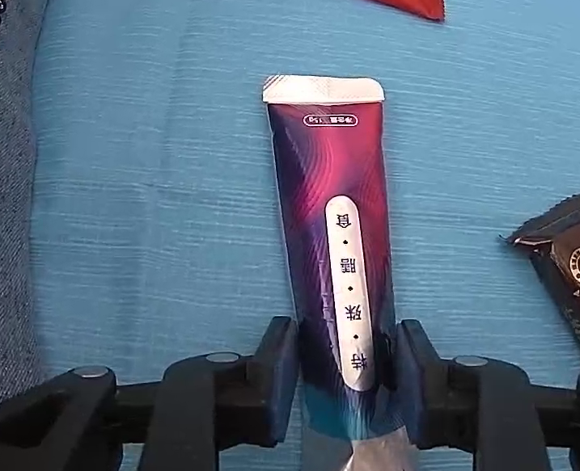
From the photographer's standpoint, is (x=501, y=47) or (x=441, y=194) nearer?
(x=441, y=194)

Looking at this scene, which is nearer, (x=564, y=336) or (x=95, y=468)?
(x=95, y=468)

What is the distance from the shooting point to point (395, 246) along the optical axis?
18.8 centimetres

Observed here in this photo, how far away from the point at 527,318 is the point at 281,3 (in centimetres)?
14.7

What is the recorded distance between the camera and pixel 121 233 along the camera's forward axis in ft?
0.585

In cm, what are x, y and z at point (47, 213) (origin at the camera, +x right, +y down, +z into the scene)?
(-7.6, -0.6, 17.8)

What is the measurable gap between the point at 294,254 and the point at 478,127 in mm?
90

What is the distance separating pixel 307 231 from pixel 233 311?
0.032m

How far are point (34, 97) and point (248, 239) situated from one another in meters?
0.092

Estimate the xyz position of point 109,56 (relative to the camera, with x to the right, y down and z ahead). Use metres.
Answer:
(-0.066, -0.063, 0.203)

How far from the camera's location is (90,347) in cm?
16.5

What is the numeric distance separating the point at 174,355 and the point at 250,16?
0.127m

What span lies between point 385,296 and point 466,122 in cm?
8.6

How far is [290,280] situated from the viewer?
0.180 meters

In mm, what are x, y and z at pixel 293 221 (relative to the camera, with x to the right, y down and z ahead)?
(1, -4, 174)

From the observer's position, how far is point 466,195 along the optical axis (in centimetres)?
19.8

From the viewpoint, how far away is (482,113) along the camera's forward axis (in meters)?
0.213

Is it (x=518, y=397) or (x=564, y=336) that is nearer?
(x=518, y=397)

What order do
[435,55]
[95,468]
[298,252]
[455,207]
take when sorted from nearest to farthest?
[95,468]
[298,252]
[455,207]
[435,55]

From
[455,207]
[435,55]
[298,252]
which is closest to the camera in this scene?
[298,252]

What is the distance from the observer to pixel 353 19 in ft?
0.725

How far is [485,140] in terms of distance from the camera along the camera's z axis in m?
0.208

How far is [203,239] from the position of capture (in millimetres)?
181
